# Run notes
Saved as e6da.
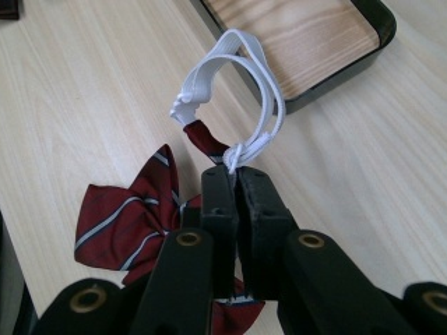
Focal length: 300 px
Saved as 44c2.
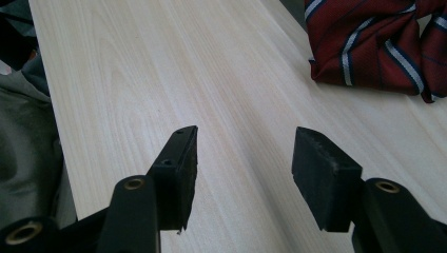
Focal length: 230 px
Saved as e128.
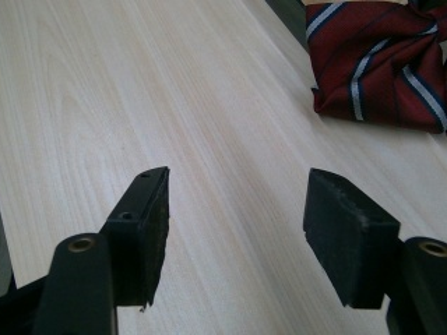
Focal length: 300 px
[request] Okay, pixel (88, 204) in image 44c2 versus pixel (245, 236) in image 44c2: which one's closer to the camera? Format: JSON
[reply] {"answer": "pixel (245, 236) in image 44c2"}
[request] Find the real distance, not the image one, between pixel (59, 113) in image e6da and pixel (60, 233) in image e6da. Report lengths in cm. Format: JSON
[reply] {"answer_cm": 10.2}
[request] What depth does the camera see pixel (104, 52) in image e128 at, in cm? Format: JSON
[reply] {"answer_cm": 22.2}
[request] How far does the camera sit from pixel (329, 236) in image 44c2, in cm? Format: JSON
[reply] {"answer_cm": 14.2}
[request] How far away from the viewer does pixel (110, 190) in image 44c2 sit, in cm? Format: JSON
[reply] {"answer_cm": 18.0}
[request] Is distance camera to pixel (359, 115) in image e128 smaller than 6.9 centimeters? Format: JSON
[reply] {"answer": false}
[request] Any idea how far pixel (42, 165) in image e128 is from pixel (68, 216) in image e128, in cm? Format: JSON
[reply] {"answer_cm": 4.4}
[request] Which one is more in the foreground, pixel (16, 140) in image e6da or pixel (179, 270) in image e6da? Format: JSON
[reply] {"answer": "pixel (179, 270) in image e6da"}
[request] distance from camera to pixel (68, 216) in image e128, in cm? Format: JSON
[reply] {"answer_cm": 18.8}
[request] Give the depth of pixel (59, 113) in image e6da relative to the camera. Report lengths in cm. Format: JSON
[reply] {"answer_cm": 25.2}
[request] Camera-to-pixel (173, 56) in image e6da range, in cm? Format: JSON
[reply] {"answer_cm": 24.9}
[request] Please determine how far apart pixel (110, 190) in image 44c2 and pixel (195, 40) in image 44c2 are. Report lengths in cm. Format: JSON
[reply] {"answer_cm": 14.4}
